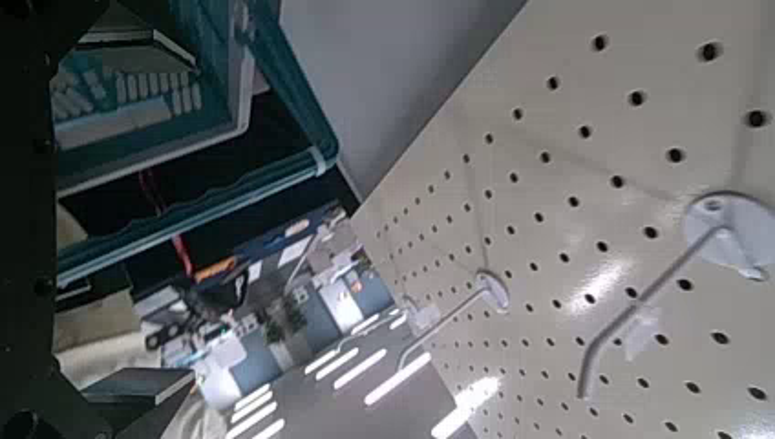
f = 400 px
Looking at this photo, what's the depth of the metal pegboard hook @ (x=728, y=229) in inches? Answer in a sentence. The camera is 6.2 in from the metal pegboard hook @ (x=728, y=229).
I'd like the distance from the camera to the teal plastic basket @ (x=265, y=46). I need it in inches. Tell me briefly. About 9.9 in.
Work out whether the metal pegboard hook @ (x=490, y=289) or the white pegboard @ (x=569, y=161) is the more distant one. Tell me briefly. Looks like the metal pegboard hook.
